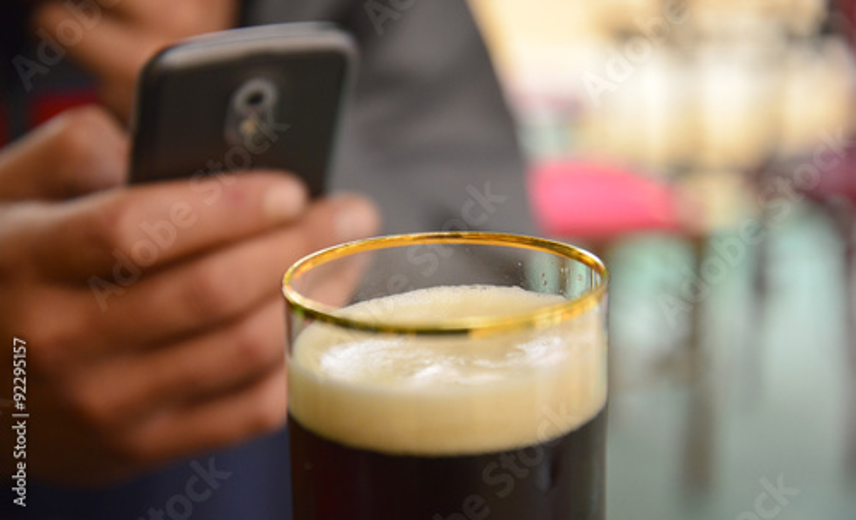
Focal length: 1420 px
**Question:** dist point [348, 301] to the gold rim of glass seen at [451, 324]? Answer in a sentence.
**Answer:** distance from point [348, 301] to the gold rim of glass seen at [451, 324] is roughly 5.5 centimetres

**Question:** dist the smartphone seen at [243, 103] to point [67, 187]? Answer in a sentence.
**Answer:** distance from the smartphone seen at [243, 103] to point [67, 187] is roughly 8.0 centimetres

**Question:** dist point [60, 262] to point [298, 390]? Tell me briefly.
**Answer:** distance from point [60, 262] to point [298, 390] is roughly 14.2 centimetres

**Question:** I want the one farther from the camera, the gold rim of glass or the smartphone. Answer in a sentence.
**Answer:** Of the gold rim of glass and the smartphone, the more remote from the camera is the smartphone.

